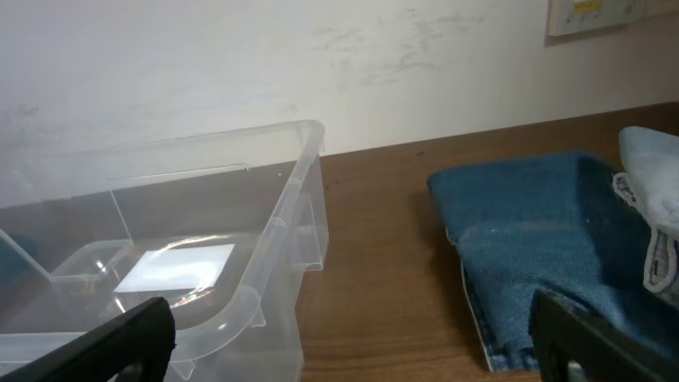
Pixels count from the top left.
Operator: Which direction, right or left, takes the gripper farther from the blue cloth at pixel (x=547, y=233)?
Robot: Left.
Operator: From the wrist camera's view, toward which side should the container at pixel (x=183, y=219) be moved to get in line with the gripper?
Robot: Right.
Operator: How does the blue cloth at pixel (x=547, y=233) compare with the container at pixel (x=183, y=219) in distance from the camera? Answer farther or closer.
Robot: Closer.
